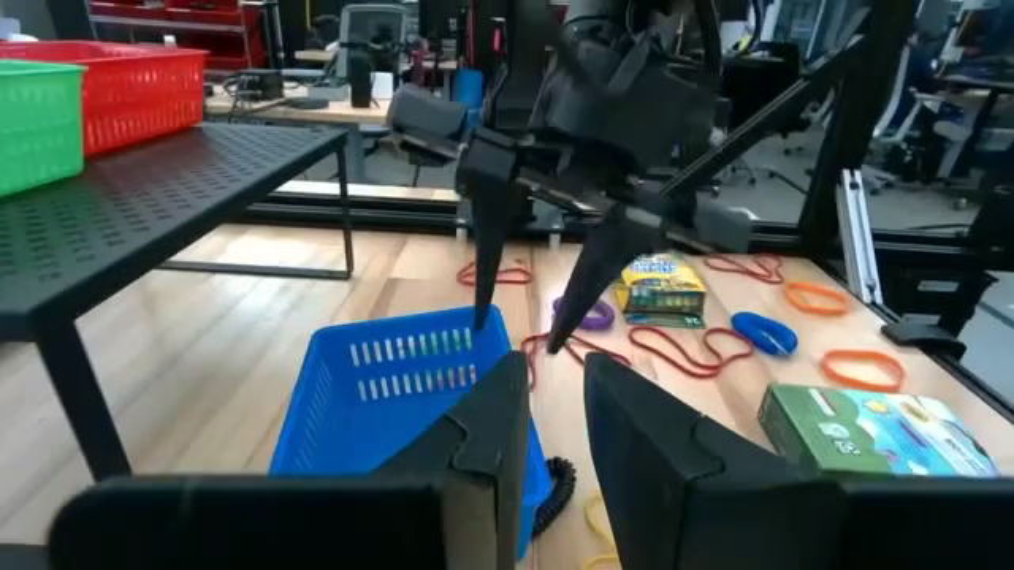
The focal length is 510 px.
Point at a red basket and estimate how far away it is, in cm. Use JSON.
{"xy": [143, 103], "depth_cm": 34.7}
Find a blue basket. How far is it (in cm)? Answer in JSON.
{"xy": [388, 371], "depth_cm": 33.0}
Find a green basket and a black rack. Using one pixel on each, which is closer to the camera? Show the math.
Green basket: at (40, 86), depth ≈ 25.5 cm
Black rack: at (92, 228), depth ≈ 22.1 cm
Depths: 22.1 < 25.5
Answer: black rack
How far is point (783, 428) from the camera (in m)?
0.31
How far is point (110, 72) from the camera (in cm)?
31.2
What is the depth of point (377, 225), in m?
0.61
